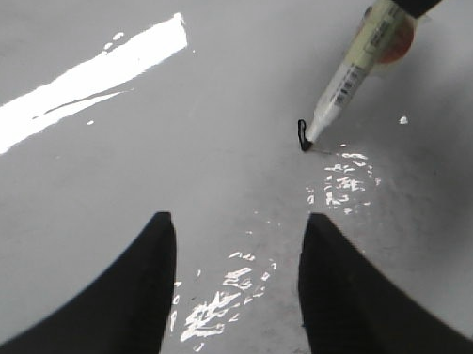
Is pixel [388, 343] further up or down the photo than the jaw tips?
Down.
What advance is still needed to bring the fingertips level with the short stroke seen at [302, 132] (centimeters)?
~14.8 cm.
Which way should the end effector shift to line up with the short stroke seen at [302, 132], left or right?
Right.
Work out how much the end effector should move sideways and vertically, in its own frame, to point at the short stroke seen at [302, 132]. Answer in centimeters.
Right 3.9 cm; down 3.2 cm.
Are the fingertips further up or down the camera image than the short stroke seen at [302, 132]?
Down.
